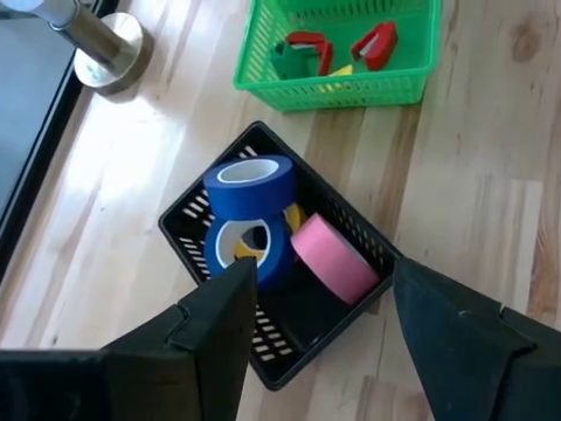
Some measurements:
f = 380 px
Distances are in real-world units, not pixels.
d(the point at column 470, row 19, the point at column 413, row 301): 30.8cm
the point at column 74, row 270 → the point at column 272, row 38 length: 30.4cm
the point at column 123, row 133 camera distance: 42.8cm
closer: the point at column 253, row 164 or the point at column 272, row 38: the point at column 253, row 164
